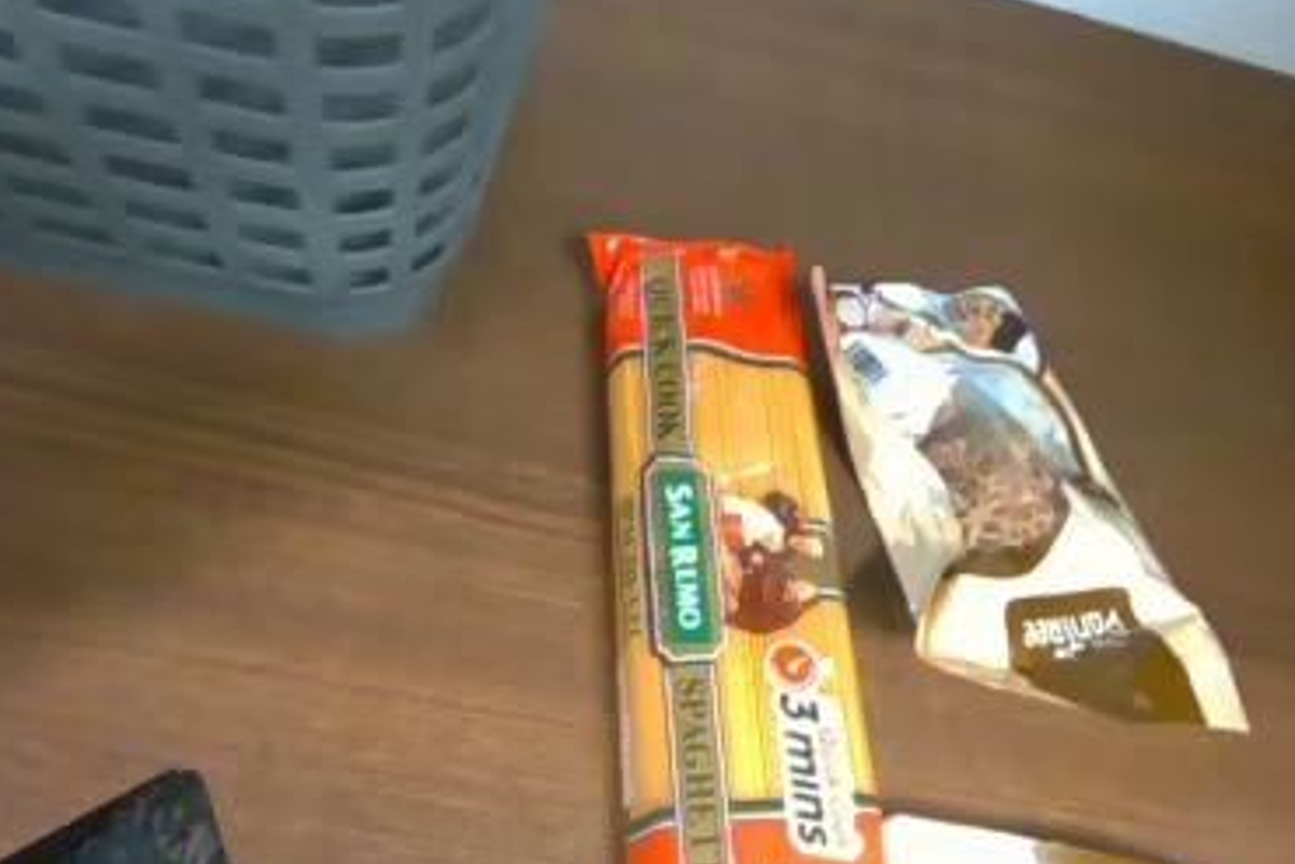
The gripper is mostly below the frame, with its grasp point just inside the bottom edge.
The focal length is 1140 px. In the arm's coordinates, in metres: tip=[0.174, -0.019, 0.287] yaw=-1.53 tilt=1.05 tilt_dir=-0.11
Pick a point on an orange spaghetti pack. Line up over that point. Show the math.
Orange spaghetti pack: at (722, 631)
Spot straight below the gripper: below the image
Gap right in the image ≈ 0.045 m
Gap up in the image ≈ 0.135 m
Image right, in the arm's axes = (cos(yaw), sin(yaw)) = (cos(-1.53), sin(-1.53)) = (0.041, -0.999)
Image up, in the arm's axes = (-sin(yaw), cos(yaw)) = (0.999, 0.041)
Move = gap right * image right + gap up * image up = 0.045 * (0.041, -0.999) + 0.135 * (0.999, 0.041) = (0.137, -0.039) m
New position = tip + move = (0.174, -0.019) + (0.137, -0.039) = (0.311, -0.058) m
Distance to move = sqrt(0.137^2 + (-0.039)^2) = 0.142 m
Lined up before moving (within 0.02 m)? 0.142 >= 0.02, so no
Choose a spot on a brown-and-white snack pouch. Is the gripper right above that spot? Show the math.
Brown-and-white snack pouch: at (1027, 505)
Spot straight below the gripper: below the image
Gap right in the image ≈ 0.163 m
Gap up in the image ≈ 0.202 m
Image right, in the arm's axes = (cos(yaw), sin(yaw)) = (cos(-1.53), sin(-1.53)) = (0.041, -0.999)
Image up, in the arm's axes = (-sin(yaw), cos(yaw)) = (0.999, 0.041)
Move = gap right * image right + gap up * image up = 0.163 * (0.041, -0.999) + 0.202 * (0.999, 0.041) = (0.208, -0.155) m
New position = tip + move = (0.174, -0.019) + (0.208, -0.155) = (0.382, -0.174) m
Distance to move = sqrt(0.208^2 + (-0.155)^2) = 0.259 m
Lined up (within 0.02 m)? 0.259 >= 0.02, so no
